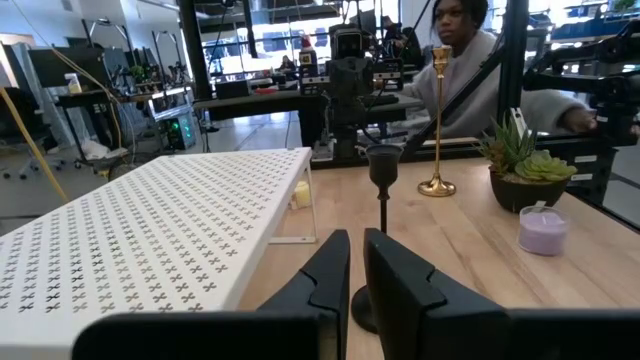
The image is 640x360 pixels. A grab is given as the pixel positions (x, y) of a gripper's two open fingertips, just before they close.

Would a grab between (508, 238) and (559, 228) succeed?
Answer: Yes

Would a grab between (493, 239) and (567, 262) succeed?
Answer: No

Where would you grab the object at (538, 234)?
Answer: [[509, 228], [576, 243]]

